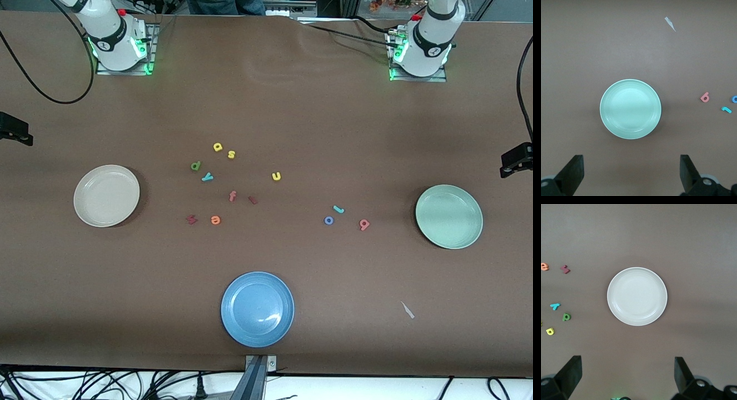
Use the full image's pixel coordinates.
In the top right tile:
Left or right: which way must the jaws travel to line up with the green plate @ 630,109?
Left
find the forward offset of the green plate @ 630,109 from the fingertips along the gripper's axis
38.6 centimetres
